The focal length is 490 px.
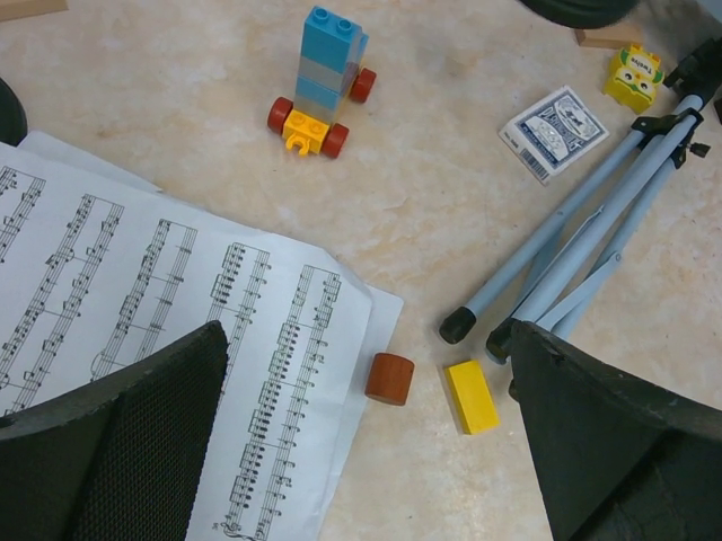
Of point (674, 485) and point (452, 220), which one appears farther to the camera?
point (452, 220)

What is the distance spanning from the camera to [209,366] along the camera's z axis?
0.132 metres

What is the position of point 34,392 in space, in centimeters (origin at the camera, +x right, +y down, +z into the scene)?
(-19.3, 7.2, 28.8)

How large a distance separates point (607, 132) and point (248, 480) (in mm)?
431

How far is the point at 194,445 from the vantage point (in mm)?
122

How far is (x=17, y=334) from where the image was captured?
0.295 meters

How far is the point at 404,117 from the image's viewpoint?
1.424 feet

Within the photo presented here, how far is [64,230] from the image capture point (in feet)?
1.055

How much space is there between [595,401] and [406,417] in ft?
0.879

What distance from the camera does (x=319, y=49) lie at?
31.5cm

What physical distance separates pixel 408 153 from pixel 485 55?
0.151 m

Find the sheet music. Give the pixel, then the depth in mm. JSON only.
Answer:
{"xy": [109, 282], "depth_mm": 321}

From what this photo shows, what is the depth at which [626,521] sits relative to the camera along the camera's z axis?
0.083 meters

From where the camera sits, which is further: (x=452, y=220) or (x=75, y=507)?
(x=452, y=220)

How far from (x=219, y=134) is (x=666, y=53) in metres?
0.507

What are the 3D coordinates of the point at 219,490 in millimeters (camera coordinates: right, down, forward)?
(-87, 136, 300)

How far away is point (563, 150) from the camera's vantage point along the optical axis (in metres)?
0.438

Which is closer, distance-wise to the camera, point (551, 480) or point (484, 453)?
point (551, 480)
